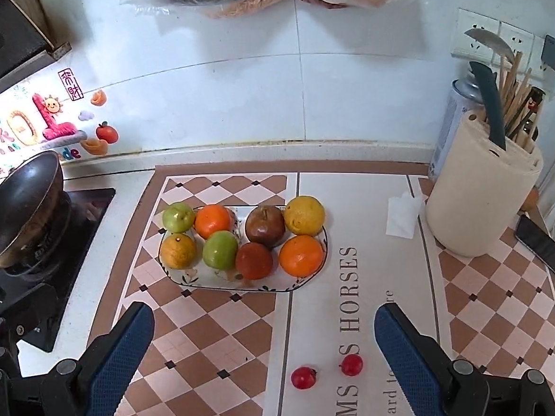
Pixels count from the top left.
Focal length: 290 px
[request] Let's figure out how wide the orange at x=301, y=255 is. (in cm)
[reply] 6.4
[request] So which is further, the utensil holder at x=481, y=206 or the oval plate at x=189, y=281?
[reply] oval plate
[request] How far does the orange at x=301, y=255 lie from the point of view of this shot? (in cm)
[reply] 40.4
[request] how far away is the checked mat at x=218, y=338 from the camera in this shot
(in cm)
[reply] 40.3
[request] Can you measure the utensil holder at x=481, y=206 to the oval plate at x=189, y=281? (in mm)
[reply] 454
